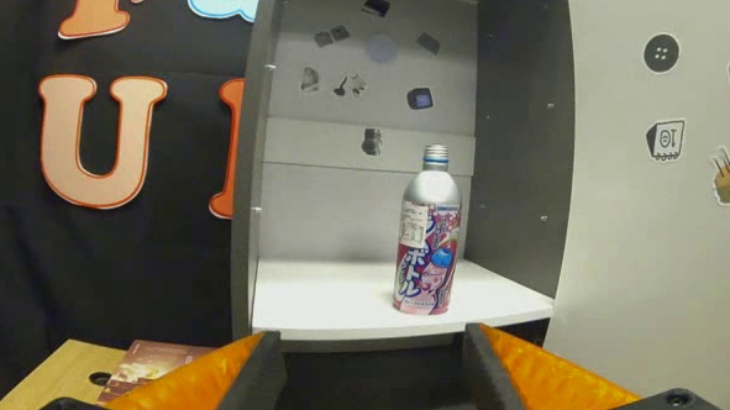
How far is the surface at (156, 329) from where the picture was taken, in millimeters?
The camera is 737mm from the surface at (156, 329).
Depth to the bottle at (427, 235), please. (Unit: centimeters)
Close to 40cm.
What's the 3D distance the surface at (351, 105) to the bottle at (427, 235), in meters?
approx 0.32m
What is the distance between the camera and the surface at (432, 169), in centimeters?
Looks like 41cm.
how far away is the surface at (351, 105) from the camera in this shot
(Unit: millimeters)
It's roughly 614mm from the lens.
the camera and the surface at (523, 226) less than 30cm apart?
no
